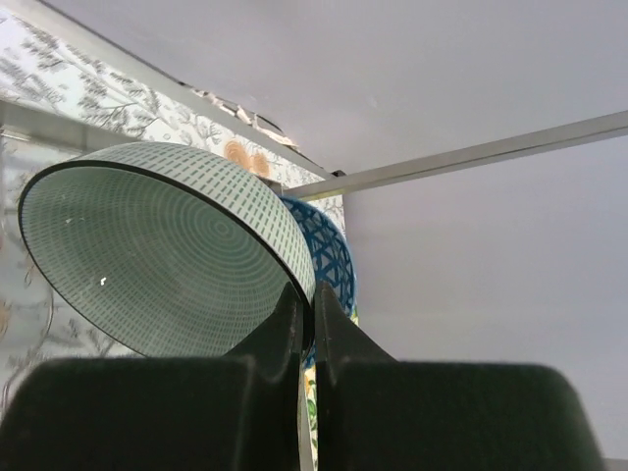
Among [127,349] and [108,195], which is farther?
[127,349]

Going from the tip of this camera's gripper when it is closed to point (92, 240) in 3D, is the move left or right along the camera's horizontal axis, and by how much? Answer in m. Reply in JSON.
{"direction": "left", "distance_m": 0.088}

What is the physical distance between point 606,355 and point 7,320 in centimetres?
59.2

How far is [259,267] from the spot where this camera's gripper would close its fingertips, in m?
0.026

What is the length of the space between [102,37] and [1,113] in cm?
11.3

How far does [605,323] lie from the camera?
0.470 m

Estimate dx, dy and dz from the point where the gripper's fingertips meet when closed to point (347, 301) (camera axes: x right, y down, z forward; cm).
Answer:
(2.2, 1.9, 8.7)

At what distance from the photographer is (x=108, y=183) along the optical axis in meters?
0.138

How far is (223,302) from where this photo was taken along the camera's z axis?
0.176m

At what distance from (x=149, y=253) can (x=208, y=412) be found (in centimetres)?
15.3

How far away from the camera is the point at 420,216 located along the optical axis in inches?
23.48

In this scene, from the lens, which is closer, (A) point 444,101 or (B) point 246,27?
(B) point 246,27

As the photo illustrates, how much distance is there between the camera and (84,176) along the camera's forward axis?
12.9 centimetres

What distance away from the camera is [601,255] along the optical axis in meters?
0.481

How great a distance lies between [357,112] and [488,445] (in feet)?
1.630

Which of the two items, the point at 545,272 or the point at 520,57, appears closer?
the point at 520,57

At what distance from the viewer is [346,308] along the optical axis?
0.768 feet

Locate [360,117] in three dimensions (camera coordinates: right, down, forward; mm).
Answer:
(60, -159, 501)

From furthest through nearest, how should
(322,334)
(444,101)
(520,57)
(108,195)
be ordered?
(444,101)
(520,57)
(108,195)
(322,334)

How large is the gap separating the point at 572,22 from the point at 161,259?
40.0 centimetres

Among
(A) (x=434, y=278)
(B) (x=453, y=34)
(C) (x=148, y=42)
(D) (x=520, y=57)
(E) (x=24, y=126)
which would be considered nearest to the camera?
(E) (x=24, y=126)

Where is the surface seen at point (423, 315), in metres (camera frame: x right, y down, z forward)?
(0.163, 0.113, 0.575)

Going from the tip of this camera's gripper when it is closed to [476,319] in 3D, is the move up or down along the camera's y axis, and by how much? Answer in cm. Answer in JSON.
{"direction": "down", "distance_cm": 9.3}

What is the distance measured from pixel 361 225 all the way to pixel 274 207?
524 mm

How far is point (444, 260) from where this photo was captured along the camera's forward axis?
1.874 ft

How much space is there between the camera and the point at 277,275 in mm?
154

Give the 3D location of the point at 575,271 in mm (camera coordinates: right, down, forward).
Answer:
(337, 41, 492)
